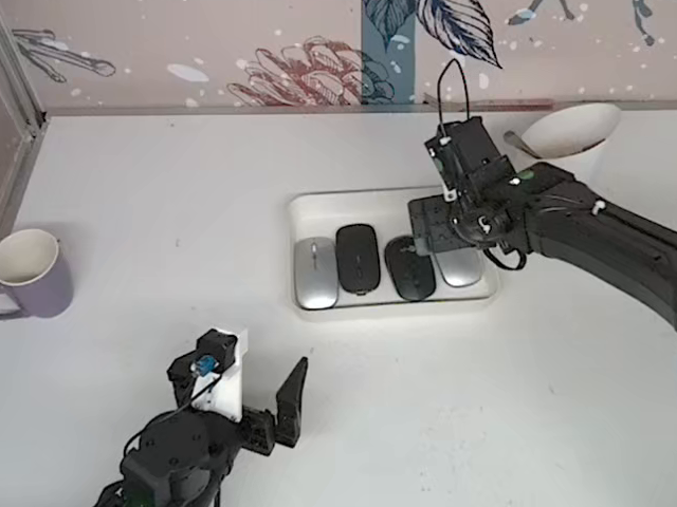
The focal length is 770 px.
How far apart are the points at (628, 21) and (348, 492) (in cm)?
79.9
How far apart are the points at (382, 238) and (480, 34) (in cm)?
37.3
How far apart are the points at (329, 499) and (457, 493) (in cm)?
14.2
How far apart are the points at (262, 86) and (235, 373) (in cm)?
61.9
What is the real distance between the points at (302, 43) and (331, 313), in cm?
44.3
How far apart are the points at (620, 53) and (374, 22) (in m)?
0.40
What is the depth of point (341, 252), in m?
1.03
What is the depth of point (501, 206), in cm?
70.4
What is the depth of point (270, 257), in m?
1.06
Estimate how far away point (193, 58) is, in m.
1.21
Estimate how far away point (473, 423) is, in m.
0.90
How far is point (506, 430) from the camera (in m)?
0.90
